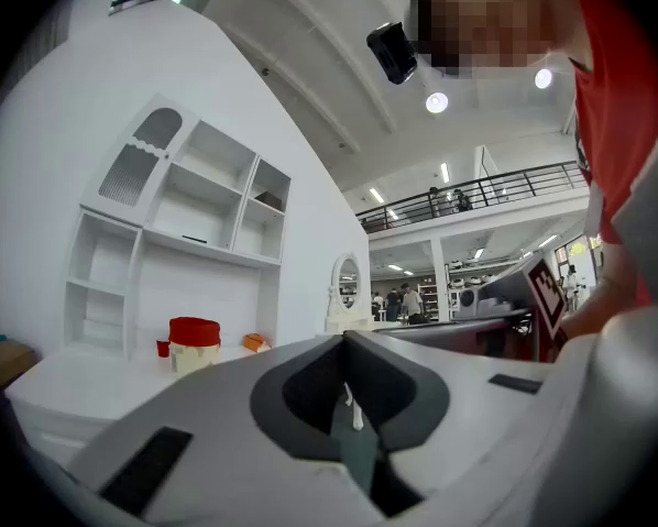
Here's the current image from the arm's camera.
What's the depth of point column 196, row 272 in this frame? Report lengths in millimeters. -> About 730 millimeters from the camera.
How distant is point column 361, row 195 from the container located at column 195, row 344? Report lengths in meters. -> They're about 4.990 meters apart.
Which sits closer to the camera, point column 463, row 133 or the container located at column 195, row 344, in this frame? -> Pretty sure it's the container located at column 195, row 344.
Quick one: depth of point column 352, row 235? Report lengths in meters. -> I'd estimate 2.048 meters.
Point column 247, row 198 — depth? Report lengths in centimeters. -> It's about 76.5 centimeters away.
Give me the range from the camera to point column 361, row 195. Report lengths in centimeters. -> Looks like 463.3 centimeters.
